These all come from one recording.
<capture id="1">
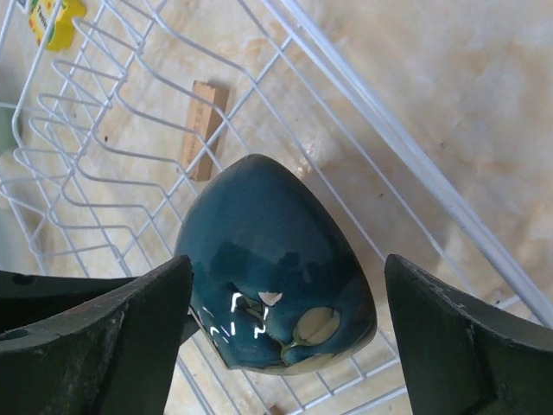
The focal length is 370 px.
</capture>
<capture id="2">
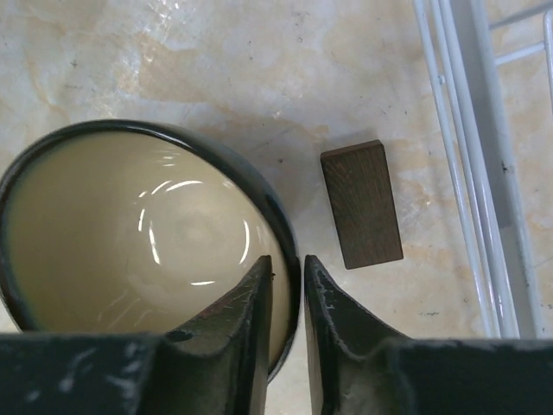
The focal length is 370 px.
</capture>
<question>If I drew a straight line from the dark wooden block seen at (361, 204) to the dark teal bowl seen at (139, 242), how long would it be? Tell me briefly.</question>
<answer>It's about 110 millimeters.</answer>
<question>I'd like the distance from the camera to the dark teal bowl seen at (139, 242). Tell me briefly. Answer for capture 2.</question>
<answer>188 millimeters.</answer>
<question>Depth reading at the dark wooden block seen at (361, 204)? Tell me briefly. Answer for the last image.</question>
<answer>Roughly 177 millimeters from the viewpoint.</answer>
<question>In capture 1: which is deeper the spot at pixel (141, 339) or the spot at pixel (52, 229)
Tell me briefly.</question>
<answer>Looks like the spot at pixel (52, 229).</answer>
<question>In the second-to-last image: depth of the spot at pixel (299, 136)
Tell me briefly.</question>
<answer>Its depth is about 260 millimeters.</answer>
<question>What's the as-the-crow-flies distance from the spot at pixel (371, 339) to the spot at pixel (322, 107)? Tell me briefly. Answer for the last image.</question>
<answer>My estimate is 130 millimeters.</answer>
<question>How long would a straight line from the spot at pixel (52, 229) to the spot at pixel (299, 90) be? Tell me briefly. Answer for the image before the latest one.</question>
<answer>Just about 383 millimeters.</answer>
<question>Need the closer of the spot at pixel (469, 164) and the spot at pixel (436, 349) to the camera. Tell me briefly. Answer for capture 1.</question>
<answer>The spot at pixel (436, 349), I think.</answer>
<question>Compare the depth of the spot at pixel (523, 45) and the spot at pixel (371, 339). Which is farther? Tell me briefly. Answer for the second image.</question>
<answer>My answer is the spot at pixel (523, 45).</answer>
